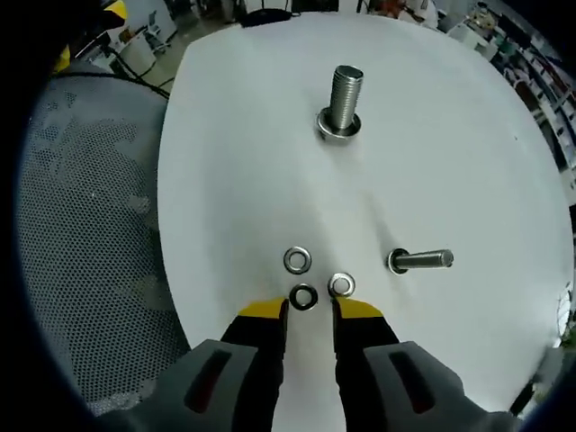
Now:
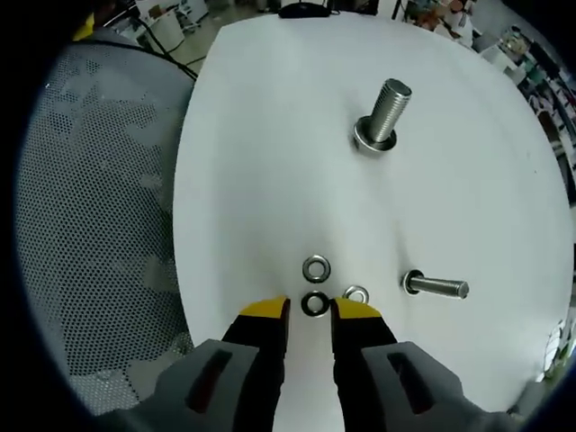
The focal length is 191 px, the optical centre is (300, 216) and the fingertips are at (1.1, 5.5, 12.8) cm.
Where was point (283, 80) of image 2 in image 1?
[247, 86]
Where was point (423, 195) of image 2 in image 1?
[396, 174]
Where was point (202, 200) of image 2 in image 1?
[184, 211]
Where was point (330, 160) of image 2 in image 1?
[299, 154]
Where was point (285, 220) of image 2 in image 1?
[263, 218]
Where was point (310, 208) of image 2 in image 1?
[285, 202]
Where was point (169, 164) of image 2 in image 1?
[151, 183]
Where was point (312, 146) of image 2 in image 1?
[280, 143]
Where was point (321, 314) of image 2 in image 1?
[311, 307]
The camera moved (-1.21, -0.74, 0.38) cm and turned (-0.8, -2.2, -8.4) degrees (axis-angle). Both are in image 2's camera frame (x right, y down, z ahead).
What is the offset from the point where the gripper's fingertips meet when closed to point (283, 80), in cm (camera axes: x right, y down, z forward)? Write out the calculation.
Match in image 1: (247, 86)
Lens distortion: too large to triangulate
Depth ≈ 17.4 cm
Right of the camera ≈ -2.0 cm
Down from the camera ≈ -15.3 cm
From the fingertips = (right, down, depth) - fingertips = (-2.0, -15.3, 17.4) - (1.1, 5.5, 12.8) = (-3.1, -20.8, 4.6) cm
Between the fingers? no
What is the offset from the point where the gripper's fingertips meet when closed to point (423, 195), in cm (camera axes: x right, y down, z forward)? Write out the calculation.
Match in image 1: (396, 174)
Lens distortion: too large to triangulate
Depth ≈ 14.0 cm
Right of the camera ≈ 10.6 cm
Down from the camera ≈ -1.8 cm
From the fingertips = (right, down, depth) - fingertips = (10.6, -1.8, 14.0) - (1.1, 5.5, 12.8) = (9.5, -7.3, 1.2) cm
Between the fingers? no
